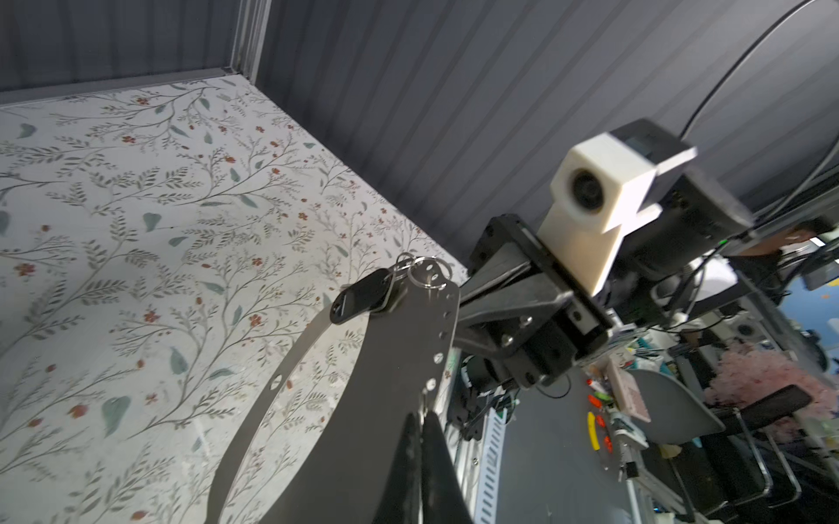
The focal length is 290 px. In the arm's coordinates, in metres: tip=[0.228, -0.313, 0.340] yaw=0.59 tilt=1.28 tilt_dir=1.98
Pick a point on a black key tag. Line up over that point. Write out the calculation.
Black key tag: pixel (354, 297)
Going straight down, the gripper lands at: (388, 447)
Error right in the image ≈ -0.013 m
Error up in the image ≈ 0.076 m
Image right, in the arm's axes = (cos(yaw), sin(yaw)) = (cos(0.59), sin(0.59)) = (0.831, 0.556)
Image up, in the arm's axes = (-sin(yaw), cos(yaw)) = (-0.556, 0.831)
Move = error right * image right + error up * image up = -0.013 * (0.831, 0.556) + 0.076 * (-0.556, 0.831) = (-0.053, 0.056) m
Goal = tip + move = (0.228, -0.313) + (-0.053, 0.056) = (0.175, -0.257) m
Distance to move = sqrt((-0.053)^2 + 0.056^2) = 0.077 m
Already lined up (within 0.02 m)? 0.077 >= 0.02, so no
